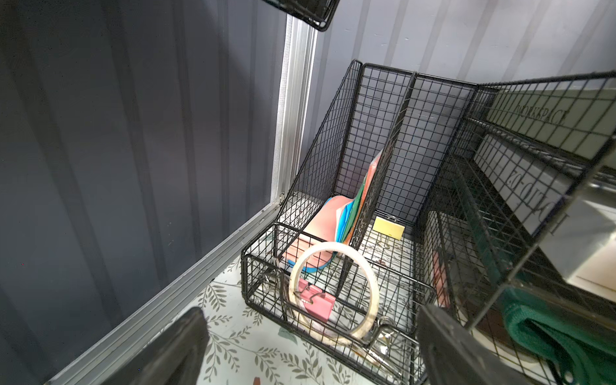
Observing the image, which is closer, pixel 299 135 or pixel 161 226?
pixel 161 226

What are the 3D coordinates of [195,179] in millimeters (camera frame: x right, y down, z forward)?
(-150, -17, 295)

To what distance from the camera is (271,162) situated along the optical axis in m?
0.45

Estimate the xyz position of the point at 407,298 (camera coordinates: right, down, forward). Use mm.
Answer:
(128, 126, 281)

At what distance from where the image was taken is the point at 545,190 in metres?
0.15

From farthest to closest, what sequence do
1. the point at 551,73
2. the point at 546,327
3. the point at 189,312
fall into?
the point at 551,73, the point at 546,327, the point at 189,312

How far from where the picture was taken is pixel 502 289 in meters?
0.12

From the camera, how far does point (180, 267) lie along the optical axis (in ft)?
1.02

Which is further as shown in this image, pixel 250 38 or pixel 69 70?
pixel 250 38

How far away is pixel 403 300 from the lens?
27.6 cm

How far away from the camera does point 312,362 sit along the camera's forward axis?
210 millimetres

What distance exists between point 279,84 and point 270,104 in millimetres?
36

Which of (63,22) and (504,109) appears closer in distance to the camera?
(63,22)

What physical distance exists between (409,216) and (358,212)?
0.834ft

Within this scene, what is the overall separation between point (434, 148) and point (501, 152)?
0.14 metres

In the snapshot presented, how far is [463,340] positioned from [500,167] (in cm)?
23.8

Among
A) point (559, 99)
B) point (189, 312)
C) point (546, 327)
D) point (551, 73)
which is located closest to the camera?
point (189, 312)

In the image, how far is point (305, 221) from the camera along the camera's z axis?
0.41 meters

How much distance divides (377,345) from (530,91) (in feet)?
0.96

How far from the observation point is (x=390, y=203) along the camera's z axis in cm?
44.8

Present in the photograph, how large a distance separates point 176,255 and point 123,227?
0.282 feet

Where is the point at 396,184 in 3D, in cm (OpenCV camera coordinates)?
(17.5, -1.5, 43.1)

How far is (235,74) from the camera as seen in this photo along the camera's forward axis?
0.30 metres
